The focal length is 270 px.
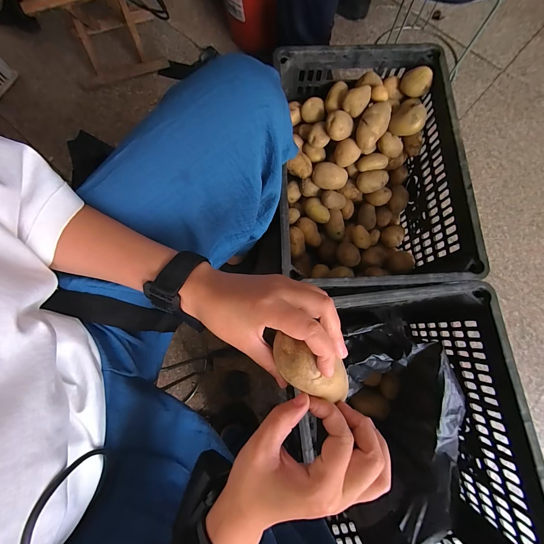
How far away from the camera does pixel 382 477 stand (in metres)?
0.196

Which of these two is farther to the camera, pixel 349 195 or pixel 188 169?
pixel 349 195

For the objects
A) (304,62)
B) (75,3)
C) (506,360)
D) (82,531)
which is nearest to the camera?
(82,531)

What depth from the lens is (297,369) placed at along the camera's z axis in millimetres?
207

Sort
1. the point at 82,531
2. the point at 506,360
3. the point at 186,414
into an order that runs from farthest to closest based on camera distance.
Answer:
the point at 506,360 → the point at 186,414 → the point at 82,531

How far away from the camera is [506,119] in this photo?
82.9cm

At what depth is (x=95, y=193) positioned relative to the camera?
294 millimetres

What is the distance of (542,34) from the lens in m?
0.898

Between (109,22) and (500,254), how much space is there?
1.341 meters

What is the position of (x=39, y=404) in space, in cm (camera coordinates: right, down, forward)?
(-16.2, 9.3, 19.2)

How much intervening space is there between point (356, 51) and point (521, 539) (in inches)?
34.91

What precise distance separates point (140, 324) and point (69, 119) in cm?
84.1

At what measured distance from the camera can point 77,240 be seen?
0.816 feet

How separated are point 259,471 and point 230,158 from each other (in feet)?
0.923

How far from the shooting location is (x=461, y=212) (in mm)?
489

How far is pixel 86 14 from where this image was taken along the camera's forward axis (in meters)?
0.766

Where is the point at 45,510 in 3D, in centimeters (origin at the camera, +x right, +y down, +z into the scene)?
(-15.9, 16.7, 19.4)

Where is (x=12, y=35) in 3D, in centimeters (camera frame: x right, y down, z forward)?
(-81.2, -73.8, 85.7)

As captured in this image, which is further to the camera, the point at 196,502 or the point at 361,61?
the point at 361,61

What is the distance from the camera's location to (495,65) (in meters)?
0.881

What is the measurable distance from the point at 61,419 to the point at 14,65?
1.174 m

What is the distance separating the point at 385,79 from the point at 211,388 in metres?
0.810
